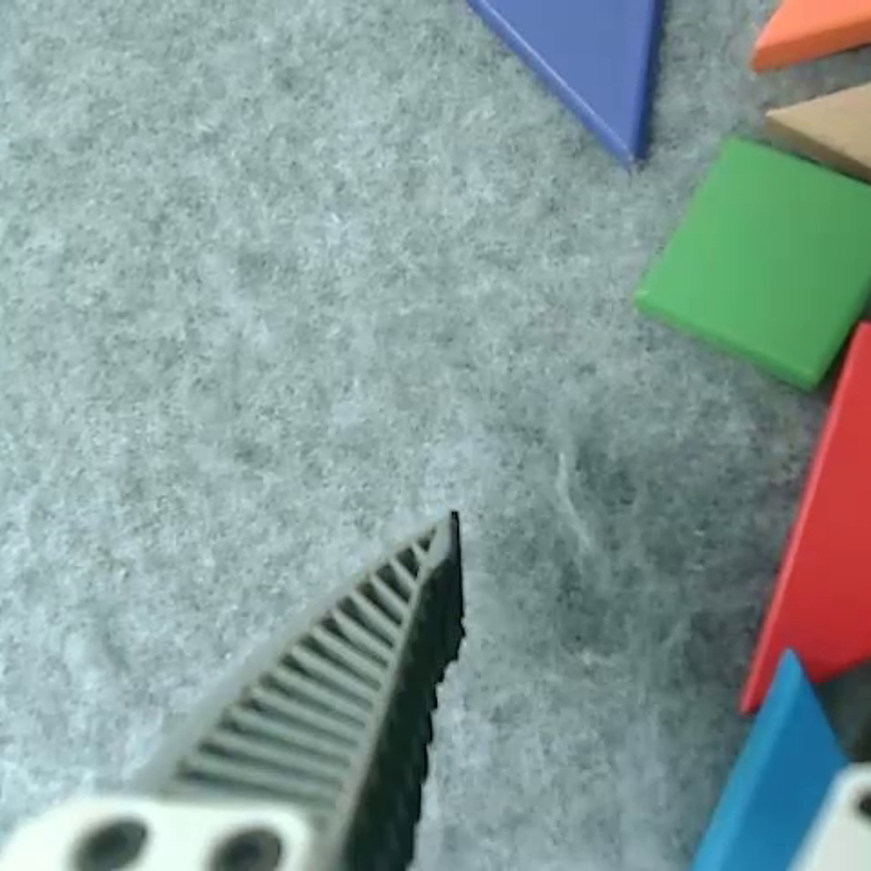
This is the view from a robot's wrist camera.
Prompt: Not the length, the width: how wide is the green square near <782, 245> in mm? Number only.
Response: 34

